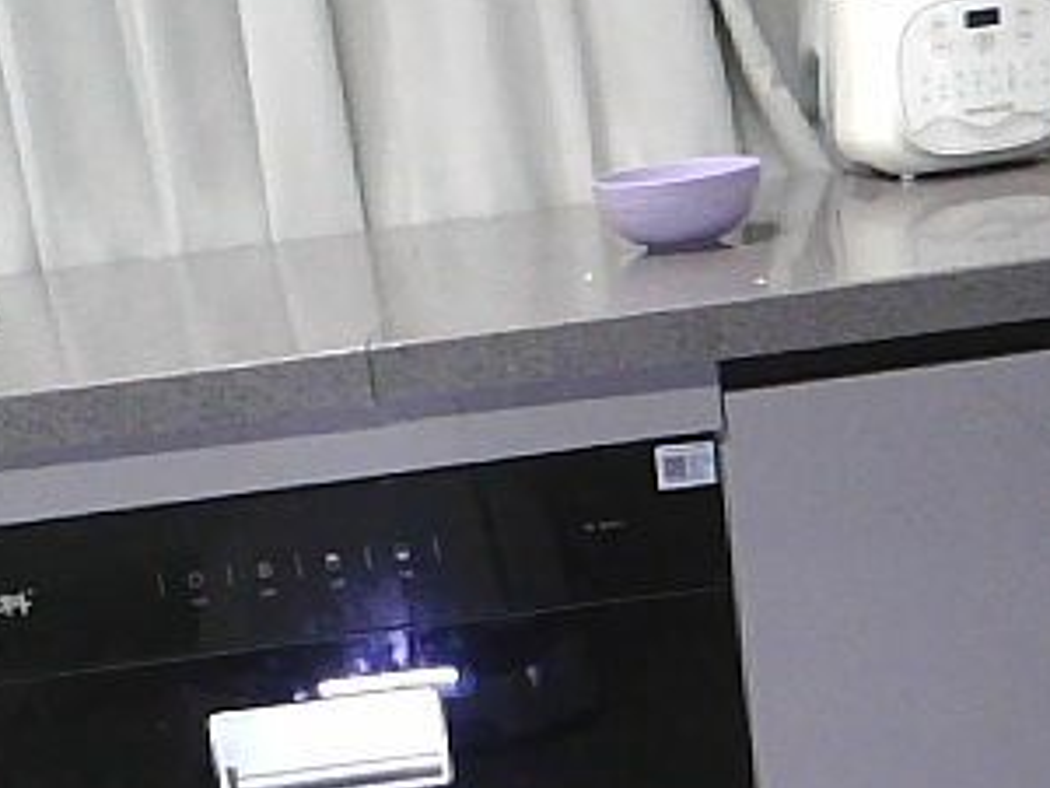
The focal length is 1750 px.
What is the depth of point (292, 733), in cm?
123.2
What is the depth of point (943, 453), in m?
1.18
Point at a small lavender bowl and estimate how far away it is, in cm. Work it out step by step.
Pixel: (687, 201)
Edges: (602, 216), (754, 194)
Apparent size = √((754 - 602)² + (216 - 194)²) = 154 px
Real size ≈ 11.7 cm
Distance = focal length × real size / apparent size = 1750 × 11.7 / 154 = 133.0 cm
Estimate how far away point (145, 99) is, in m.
1.71
